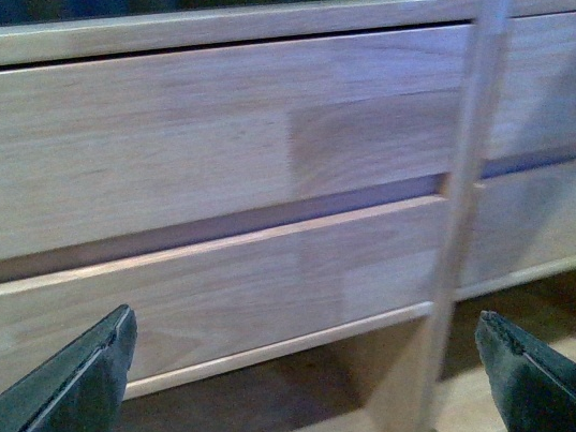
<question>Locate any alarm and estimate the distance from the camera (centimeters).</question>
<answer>No alarm in view, so I can't say.</answer>
